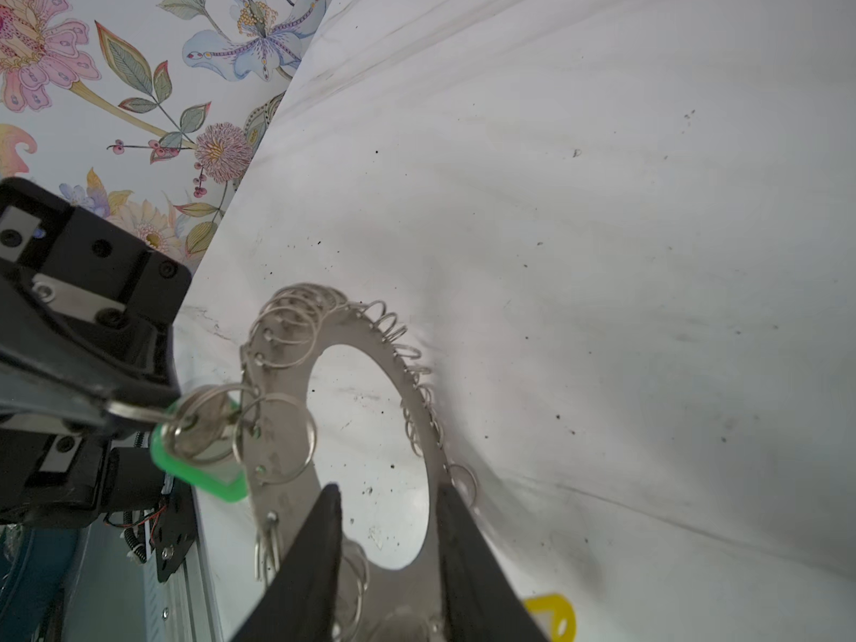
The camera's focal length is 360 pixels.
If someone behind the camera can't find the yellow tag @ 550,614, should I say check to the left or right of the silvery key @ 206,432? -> right
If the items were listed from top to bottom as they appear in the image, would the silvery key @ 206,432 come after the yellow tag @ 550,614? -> no
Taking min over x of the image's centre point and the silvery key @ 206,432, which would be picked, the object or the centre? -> the object
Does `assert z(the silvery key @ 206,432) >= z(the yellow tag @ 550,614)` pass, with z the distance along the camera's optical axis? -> no
